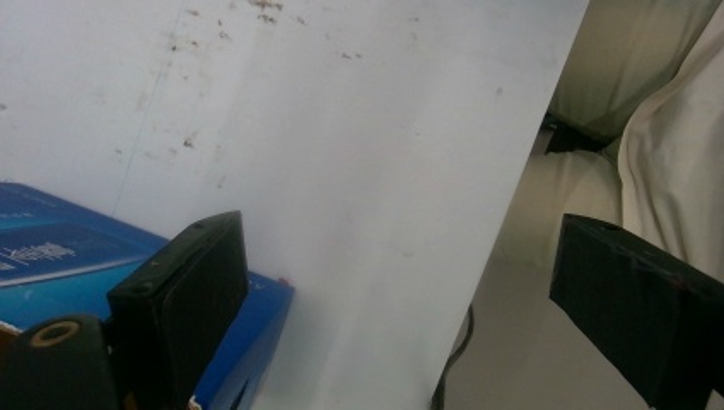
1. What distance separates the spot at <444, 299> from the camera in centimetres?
about 29.1 cm
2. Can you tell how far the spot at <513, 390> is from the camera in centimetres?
about 92.7 cm
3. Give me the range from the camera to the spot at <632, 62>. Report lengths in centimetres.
about 39.7 cm
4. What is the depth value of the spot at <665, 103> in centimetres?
about 36.5 cm
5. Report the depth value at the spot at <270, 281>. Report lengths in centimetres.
about 29.3 cm
